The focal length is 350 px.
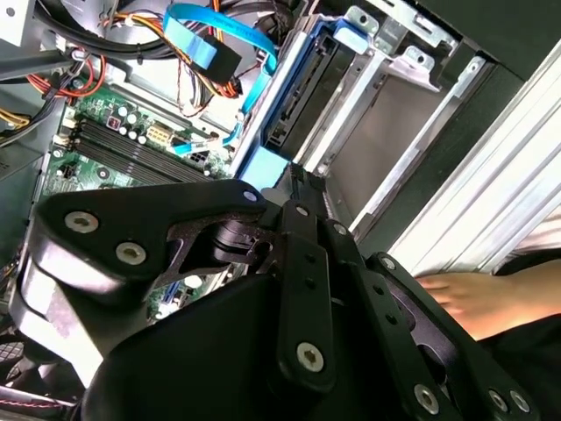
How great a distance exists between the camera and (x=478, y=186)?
1.276 feet

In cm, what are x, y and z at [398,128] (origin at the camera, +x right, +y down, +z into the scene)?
(8.5, -5.7, 24.6)

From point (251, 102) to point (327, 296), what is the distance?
20.7 cm

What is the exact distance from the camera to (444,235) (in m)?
0.42

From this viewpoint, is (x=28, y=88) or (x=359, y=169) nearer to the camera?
(x=359, y=169)

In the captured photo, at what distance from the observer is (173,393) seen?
0.06 meters

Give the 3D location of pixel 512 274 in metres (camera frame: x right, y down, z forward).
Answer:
(0.314, 0.090, 0.462)

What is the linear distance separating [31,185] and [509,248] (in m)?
0.55

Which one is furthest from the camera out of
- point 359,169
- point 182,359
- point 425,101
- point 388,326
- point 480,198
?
point 480,198

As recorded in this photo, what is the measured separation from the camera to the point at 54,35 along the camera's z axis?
9.74 inches

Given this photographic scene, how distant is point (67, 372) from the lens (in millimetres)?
316

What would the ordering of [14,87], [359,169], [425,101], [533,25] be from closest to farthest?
[533,25] → [425,101] → [359,169] → [14,87]

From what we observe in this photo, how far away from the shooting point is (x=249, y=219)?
0.11m

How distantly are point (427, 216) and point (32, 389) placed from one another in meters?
0.43

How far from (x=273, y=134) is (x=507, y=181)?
1.060ft

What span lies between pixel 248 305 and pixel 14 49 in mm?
242

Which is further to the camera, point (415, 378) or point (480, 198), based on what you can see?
point (480, 198)

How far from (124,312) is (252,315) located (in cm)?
2.6

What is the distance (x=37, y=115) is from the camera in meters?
0.30

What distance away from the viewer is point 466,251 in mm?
429

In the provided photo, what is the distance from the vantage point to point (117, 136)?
12.63 inches

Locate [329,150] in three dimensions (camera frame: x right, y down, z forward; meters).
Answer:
(0.051, -0.060, 0.358)

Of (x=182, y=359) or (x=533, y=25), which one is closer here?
(x=182, y=359)
